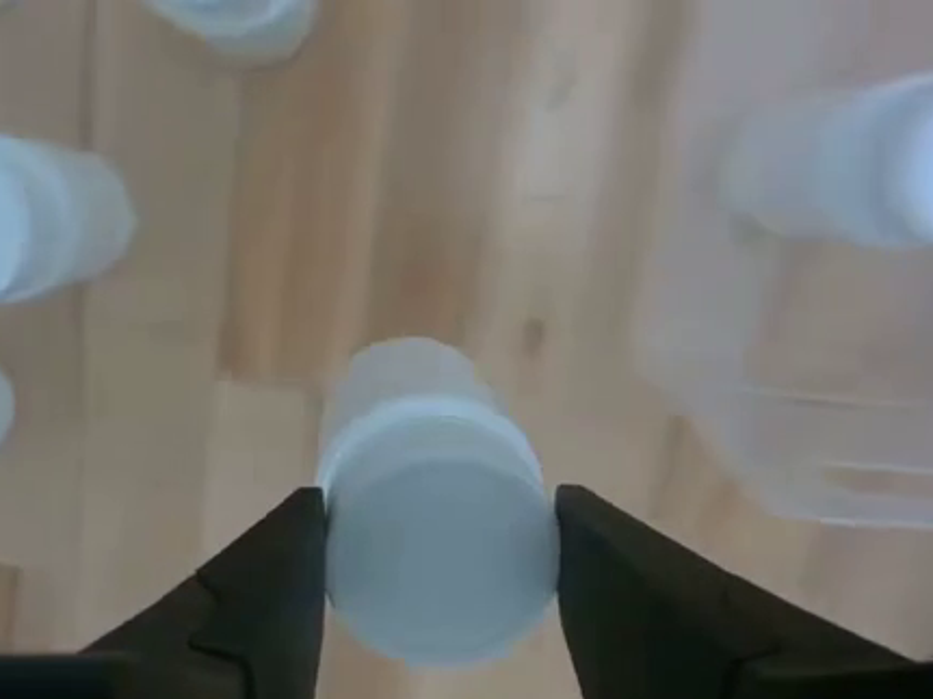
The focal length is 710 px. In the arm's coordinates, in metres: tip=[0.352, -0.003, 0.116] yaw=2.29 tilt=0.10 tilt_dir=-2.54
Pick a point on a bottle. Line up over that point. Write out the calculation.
Bottle: pixel (434, 516)
Going straight down, the gripper lands at: (440, 513)
Offset right in the picture ≈ -0.002 m
Offset up in the picture ≈ 0.004 m
Picture right, in the arm's axes = (cos(yaw), sin(yaw)) = (cos(2.29), sin(2.29)) = (-0.659, 0.752)
Picture up, in the arm's axes = (-sin(yaw), cos(yaw)) = (-0.752, -0.659)
Move = offset right × picture right + offset up × picture up = -0.002 × (-0.659, 0.752) + 0.004 × (-0.752, -0.659) = (-0.002, -0.004) m
New position = tip + move = (0.352, -0.003) + (-0.002, -0.004) = (0.350, -0.007) m
Length of the move = √((-0.002)² + (-0.004)²) = 0.004 m
Lined up to begin with (within 0.02 m)? 0.004 < 0.02, so yes
